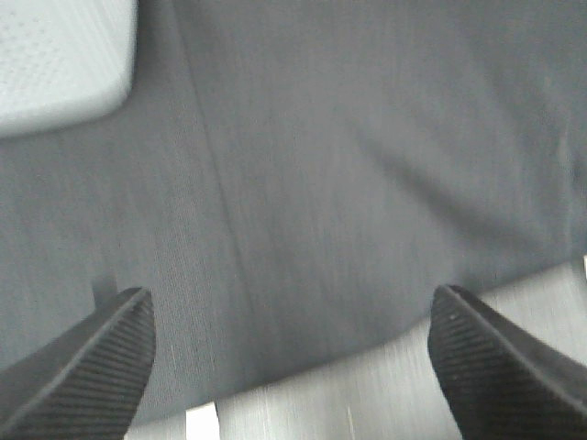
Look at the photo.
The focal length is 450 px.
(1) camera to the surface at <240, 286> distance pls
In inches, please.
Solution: 13.7
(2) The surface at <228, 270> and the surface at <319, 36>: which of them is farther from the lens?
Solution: surface at <319, 36>
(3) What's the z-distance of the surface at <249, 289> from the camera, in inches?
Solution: 13.7
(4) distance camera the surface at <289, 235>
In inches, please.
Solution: 14.5
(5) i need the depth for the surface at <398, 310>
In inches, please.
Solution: 13.4
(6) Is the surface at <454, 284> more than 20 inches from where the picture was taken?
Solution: no
